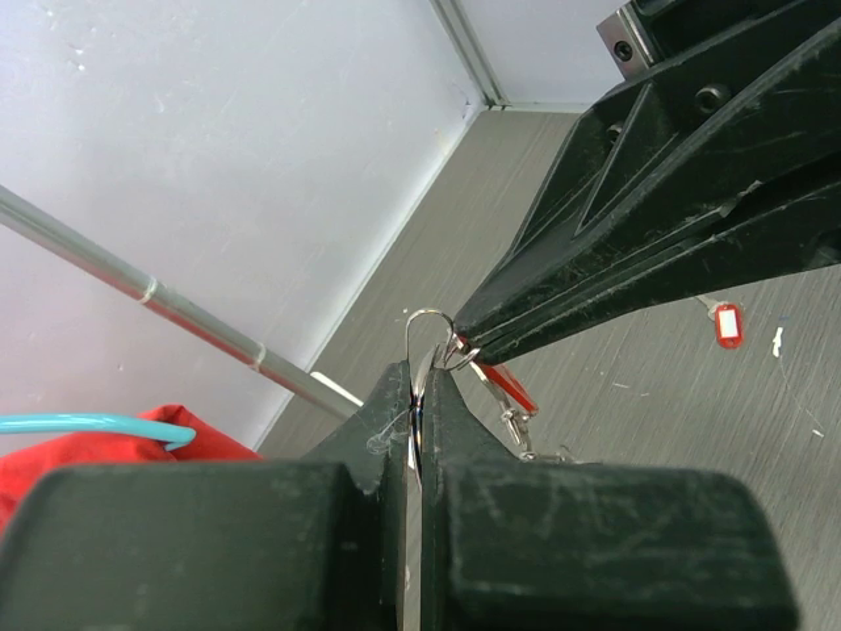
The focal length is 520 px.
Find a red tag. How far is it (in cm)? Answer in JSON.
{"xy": [728, 316], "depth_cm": 51.8}
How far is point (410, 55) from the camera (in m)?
0.796
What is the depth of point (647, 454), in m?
0.498
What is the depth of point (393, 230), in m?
0.856
